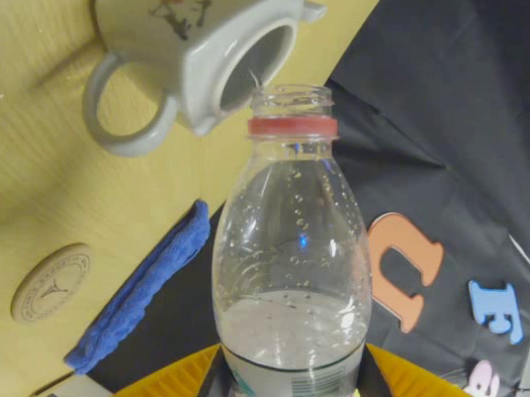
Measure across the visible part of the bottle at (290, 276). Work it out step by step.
True size ≈ 5.4 cm
Opposite edges: (212, 276), (369, 276)
Size in the image = 369 − 212 = 157 px
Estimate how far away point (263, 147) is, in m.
0.106
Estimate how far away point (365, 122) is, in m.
1.122
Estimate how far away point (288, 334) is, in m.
0.099
